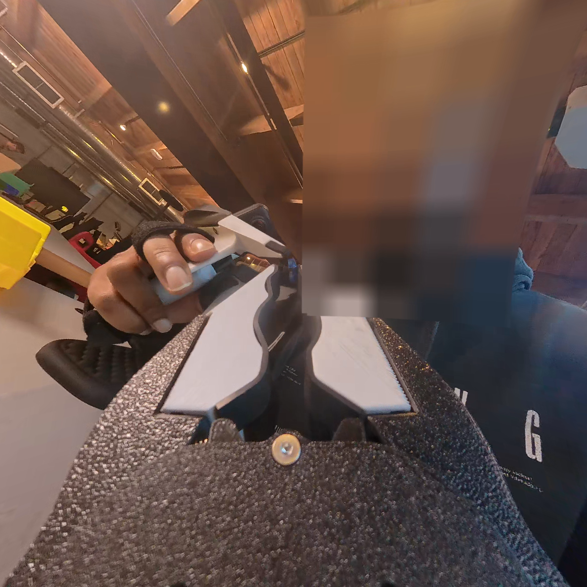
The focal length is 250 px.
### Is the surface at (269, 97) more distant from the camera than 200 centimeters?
yes

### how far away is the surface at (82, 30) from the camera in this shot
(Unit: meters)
2.624 meters

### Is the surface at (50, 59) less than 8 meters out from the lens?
yes

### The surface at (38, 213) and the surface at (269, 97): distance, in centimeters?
335.4 centimeters

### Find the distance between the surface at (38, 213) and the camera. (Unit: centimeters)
327.6 centimeters

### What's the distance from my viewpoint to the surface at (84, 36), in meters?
2.659 meters

